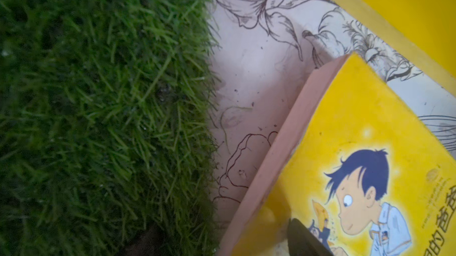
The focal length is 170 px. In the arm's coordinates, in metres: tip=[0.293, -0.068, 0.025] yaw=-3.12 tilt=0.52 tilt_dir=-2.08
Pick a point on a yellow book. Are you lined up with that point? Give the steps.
Yellow book: pixel (372, 184)
Going straight down, the gripper lands at: (215, 213)
Error right in the picture ≈ 0.091 m
Error up in the picture ≈ 0.021 m
Picture right, in the arm's axes = (cos(yaw), sin(yaw)) = (cos(-3.12), sin(-3.12)) = (-1.000, -0.022)
Picture up, in the arm's axes = (-sin(yaw), cos(yaw)) = (0.022, -1.000)
Move = error right × picture right + error up × picture up = 0.091 × (-1.000, -0.022) + 0.021 × (0.022, -1.000) = (-0.091, -0.023) m
Target = tip + move = (0.293, -0.068) + (-0.091, -0.023) = (0.202, -0.091) m
Distance to move = √((-0.091)² + (-0.023)²) = 0.094 m
Lined up (within 0.02 m)? 0.094 ≥ 0.02, so no
